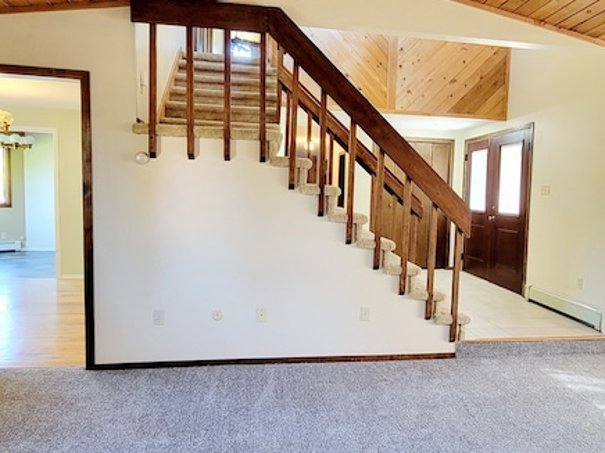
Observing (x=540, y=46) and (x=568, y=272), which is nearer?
(x=540, y=46)

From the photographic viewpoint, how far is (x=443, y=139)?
6830 mm

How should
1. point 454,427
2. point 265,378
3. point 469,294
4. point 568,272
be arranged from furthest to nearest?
1. point 469,294
2. point 568,272
3. point 265,378
4. point 454,427

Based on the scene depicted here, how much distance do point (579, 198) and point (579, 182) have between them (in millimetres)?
168

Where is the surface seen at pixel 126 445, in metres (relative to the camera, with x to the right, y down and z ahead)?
(-0.86, 1.10, 2.35)

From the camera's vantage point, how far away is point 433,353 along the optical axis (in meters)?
3.46

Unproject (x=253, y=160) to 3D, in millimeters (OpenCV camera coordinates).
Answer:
(-342, -484, 3308)

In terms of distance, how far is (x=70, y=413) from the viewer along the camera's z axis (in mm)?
2724

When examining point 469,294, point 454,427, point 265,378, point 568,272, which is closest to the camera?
point 454,427

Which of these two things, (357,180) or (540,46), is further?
(357,180)

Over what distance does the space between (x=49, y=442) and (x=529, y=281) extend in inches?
185

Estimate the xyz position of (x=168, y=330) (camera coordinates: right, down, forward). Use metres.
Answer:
(-0.96, 0.76, 3.39)

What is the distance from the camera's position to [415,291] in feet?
11.1

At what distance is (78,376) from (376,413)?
2.07m

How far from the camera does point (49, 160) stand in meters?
10.1

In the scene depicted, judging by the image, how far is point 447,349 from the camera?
3.46 meters

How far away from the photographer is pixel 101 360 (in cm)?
337

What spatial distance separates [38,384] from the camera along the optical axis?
3.14 meters

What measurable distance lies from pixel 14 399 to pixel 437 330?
2.87 m

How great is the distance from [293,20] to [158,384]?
2718mm

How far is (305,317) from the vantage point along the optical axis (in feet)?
11.2

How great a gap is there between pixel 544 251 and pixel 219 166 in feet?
12.0

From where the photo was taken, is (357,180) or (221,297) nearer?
(221,297)
